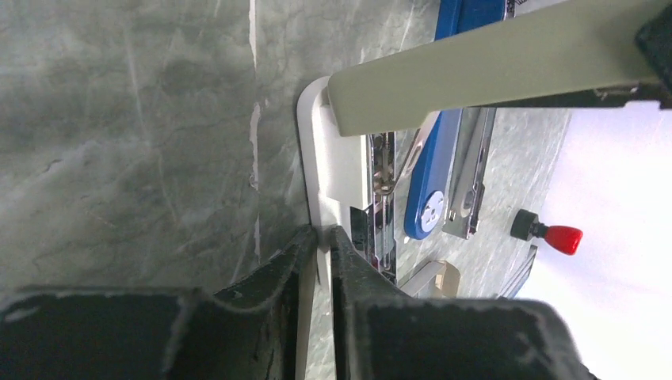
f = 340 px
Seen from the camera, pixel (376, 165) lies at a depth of 12.5 cm.
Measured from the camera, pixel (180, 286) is 11.5 cm away.
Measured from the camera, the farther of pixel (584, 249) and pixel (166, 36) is pixel (584, 249).
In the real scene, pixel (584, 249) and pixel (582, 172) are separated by 14.6 cm, point to point.
